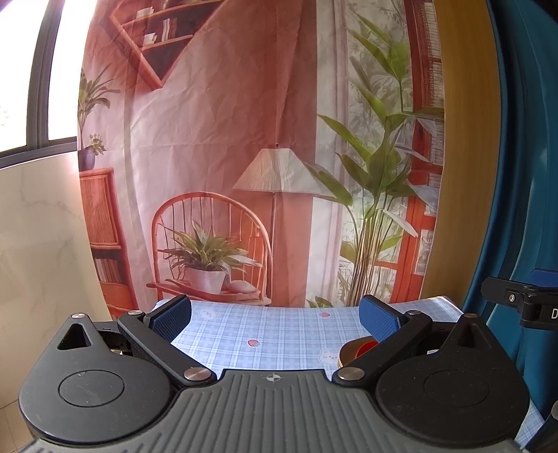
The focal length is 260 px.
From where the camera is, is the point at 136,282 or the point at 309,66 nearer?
the point at 309,66

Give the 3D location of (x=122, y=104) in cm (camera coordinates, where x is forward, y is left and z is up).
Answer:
(62.5, 45.2, 38.7)

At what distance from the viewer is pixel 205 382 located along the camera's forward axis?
0.06 meters

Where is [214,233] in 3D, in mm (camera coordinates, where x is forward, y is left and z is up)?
(732, 164, -2)

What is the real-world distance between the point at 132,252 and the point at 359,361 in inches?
34.72

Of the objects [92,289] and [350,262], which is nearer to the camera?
[350,262]

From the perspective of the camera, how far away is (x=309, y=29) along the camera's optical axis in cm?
51.6

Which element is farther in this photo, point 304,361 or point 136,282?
point 136,282

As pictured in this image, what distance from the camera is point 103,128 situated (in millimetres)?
655

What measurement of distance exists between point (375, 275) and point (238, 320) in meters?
0.41

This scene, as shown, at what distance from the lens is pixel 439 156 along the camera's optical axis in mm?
582

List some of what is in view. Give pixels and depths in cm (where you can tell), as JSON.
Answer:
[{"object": "pale marble wall", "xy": [41, 227]}, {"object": "blue checked tablecloth", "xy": [279, 334], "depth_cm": 58.8}]

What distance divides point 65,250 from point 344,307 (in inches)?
41.34

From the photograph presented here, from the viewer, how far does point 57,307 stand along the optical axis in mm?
783

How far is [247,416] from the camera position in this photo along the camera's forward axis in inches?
1.78

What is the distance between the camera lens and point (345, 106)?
0.58 metres

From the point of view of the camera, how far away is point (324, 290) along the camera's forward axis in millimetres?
765

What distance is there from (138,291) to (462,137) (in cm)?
115.9
